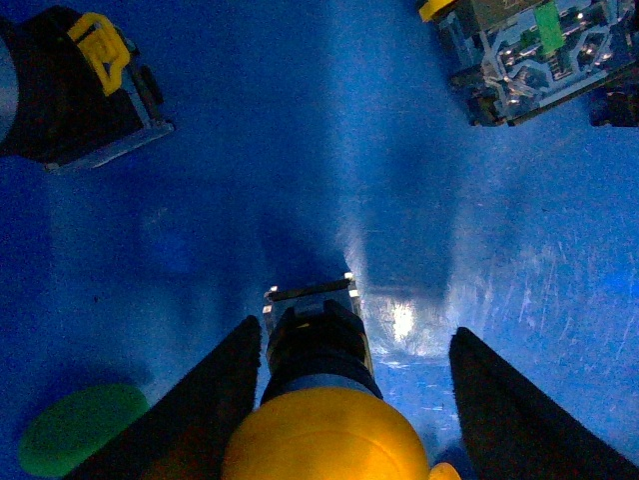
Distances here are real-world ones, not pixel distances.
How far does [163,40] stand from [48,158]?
5.0cm

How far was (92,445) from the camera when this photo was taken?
0.122m

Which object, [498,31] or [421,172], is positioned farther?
[421,172]

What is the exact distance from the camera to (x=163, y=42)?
12.0cm

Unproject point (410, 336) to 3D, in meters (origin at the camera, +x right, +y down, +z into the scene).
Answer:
(0.033, 0.032, 0.142)

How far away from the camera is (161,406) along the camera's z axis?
0.069 metres

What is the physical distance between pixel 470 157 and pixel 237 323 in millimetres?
97

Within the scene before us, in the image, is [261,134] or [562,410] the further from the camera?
[261,134]

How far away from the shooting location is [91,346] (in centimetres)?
14.3

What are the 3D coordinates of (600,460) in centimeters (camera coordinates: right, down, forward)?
(4.3, 3.3, 6.1)

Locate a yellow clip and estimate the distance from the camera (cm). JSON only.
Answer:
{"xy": [113, 74], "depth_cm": 9.3}

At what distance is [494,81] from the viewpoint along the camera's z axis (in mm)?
98

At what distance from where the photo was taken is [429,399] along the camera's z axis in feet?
0.485

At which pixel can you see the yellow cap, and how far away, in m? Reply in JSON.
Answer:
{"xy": [319, 440], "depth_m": 0.062}

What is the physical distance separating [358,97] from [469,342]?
0.079m

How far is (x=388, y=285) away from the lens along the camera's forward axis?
0.452 feet

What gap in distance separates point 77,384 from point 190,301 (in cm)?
5.5

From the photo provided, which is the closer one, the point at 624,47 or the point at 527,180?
the point at 624,47

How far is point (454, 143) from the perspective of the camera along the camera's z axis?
12.6 centimetres
